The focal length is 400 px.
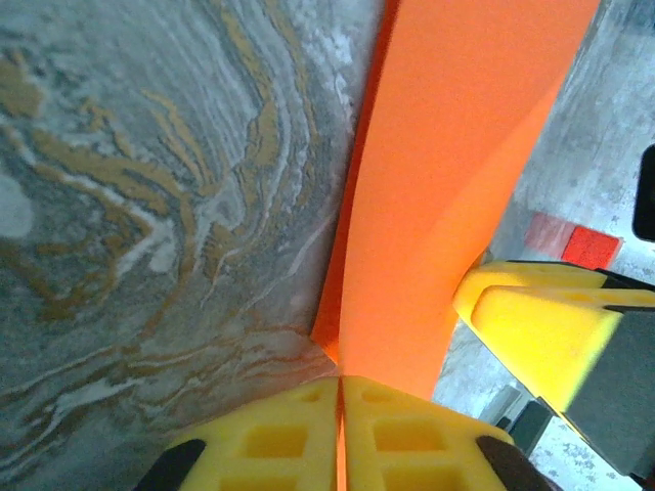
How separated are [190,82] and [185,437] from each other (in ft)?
0.18

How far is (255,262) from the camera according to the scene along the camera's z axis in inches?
2.76

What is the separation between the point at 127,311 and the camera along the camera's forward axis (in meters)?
0.06

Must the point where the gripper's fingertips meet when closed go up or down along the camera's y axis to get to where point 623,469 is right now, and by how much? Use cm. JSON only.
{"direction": "down", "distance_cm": 3.7}

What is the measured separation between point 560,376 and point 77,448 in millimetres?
124

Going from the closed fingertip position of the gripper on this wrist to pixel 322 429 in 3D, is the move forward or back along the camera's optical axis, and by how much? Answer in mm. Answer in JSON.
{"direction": "back", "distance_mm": 27}

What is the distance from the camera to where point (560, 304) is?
123mm

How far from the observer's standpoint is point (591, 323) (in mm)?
117

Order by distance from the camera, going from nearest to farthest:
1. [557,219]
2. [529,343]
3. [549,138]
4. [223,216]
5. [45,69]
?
[45,69] → [223,216] → [529,343] → [549,138] → [557,219]

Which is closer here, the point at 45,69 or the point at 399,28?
the point at 45,69

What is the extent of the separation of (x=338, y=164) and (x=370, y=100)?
1.3cm

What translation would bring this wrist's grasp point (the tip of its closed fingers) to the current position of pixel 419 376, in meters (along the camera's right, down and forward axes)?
(0.034, 0.018, 0.069)

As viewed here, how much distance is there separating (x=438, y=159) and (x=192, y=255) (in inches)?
2.63

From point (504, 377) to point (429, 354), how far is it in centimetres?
22.8

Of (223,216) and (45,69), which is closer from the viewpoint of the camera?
(45,69)

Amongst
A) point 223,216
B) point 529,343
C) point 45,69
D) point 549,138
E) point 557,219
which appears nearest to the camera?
point 45,69

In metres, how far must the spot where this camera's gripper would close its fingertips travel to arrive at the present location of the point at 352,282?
0.03

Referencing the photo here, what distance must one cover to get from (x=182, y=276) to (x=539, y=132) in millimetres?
149

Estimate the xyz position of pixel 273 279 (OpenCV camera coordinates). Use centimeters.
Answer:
(-1.1, 0.6, 7.6)

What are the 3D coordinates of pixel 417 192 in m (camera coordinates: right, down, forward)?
(0.021, -0.013, 0.100)

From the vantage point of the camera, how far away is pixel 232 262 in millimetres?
66

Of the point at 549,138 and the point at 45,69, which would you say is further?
the point at 549,138

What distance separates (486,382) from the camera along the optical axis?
0.29m

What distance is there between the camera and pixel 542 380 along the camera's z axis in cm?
12.4

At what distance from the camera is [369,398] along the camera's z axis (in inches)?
3.09

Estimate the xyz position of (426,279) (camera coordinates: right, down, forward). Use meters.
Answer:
(0.030, 0.011, 0.127)

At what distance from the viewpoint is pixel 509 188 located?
0.492 feet
